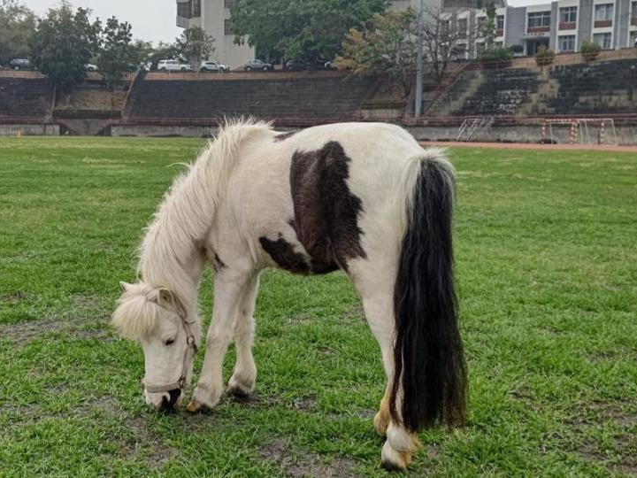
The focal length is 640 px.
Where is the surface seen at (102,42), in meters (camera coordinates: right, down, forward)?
(-19.13, -17.41, 55.72)

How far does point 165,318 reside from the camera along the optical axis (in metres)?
3.21

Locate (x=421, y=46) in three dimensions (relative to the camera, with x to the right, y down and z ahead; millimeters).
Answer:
(7216, -13533, 45579)

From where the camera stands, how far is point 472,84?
46958 millimetres

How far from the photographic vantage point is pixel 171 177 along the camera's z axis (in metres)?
15.3

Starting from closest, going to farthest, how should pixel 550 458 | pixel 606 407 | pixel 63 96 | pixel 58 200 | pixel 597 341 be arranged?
pixel 550 458 < pixel 606 407 < pixel 597 341 < pixel 58 200 < pixel 63 96

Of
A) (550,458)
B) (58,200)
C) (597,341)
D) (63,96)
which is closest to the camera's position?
(550,458)

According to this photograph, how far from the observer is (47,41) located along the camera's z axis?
53.1m

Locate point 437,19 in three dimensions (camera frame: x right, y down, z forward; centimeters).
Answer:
(856, -1588, 4688)

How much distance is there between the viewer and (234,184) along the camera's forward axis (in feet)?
10.7

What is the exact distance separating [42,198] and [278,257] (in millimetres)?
9358

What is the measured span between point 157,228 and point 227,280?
0.48m

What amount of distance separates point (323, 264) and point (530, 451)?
131 cm

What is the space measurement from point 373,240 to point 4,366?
2509 mm

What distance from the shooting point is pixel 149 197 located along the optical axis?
1162 centimetres

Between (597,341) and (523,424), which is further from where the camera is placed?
(597,341)

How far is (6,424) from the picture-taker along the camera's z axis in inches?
124

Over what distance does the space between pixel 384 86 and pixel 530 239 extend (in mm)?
45072

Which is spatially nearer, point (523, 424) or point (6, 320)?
point (523, 424)

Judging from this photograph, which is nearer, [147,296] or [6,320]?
[147,296]

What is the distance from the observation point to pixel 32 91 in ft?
176

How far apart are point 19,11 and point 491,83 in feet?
180

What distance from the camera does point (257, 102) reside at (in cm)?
5118
